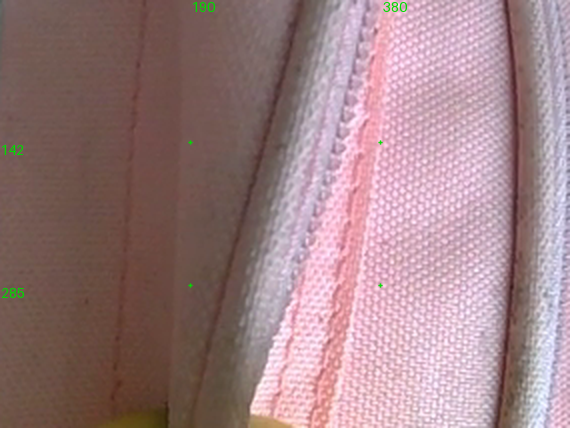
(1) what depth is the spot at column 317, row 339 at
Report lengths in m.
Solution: 0.094
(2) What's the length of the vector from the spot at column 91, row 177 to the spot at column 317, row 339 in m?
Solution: 0.034
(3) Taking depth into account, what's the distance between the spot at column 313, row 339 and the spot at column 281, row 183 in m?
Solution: 0.026
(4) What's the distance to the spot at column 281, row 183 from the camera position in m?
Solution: 0.075
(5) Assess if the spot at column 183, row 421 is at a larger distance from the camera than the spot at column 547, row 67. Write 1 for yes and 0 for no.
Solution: 0
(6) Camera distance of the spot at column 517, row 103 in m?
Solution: 0.113
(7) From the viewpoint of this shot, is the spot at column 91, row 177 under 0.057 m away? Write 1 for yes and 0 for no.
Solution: 0
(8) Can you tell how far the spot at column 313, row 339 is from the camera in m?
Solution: 0.094
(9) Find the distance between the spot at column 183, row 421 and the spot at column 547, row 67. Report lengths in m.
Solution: 0.071
